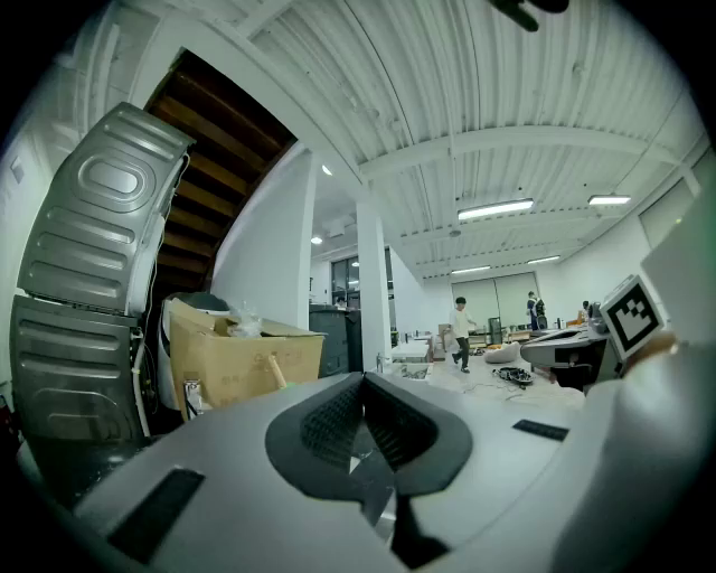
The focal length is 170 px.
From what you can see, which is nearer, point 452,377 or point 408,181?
point 408,181

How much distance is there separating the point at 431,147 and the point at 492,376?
3650mm

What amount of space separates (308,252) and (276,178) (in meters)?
1.139

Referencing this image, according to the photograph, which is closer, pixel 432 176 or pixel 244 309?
pixel 244 309

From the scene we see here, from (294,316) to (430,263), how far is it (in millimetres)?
4541

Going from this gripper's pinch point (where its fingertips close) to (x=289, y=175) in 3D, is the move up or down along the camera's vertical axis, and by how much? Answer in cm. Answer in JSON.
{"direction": "up", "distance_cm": 116.3}

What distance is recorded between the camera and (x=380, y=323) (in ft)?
5.273

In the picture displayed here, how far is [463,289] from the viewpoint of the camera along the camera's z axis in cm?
499.8

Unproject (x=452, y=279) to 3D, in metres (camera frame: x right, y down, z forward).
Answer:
(2.974, -0.300, 5.063)

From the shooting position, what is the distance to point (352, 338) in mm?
1824

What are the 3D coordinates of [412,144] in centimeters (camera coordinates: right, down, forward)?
(55.1, -152.7, 143.6)

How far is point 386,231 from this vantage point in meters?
2.757

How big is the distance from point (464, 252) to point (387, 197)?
2983 millimetres

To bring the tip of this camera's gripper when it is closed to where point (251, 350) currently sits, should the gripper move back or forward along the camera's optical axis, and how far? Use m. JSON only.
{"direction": "forward", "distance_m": 0.365}

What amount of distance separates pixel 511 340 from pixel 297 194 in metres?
6.332

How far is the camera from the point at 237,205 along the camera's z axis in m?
1.485

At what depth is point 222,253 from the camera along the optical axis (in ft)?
6.180

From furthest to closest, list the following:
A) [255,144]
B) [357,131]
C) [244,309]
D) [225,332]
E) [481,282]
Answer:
[481,282], [357,131], [255,144], [225,332], [244,309]

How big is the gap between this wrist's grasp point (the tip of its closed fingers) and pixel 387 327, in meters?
1.628

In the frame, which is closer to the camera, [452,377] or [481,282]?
[452,377]

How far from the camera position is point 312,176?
127.3cm

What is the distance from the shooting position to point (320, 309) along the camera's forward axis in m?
1.290

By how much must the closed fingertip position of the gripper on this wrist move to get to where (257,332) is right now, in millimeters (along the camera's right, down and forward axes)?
(-430, 130, 515)

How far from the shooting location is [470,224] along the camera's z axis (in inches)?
109.22

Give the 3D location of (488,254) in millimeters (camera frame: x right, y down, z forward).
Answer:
(3601, -957, 4057)

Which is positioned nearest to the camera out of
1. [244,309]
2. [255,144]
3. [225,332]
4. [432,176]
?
[244,309]

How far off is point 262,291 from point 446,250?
415.5 cm
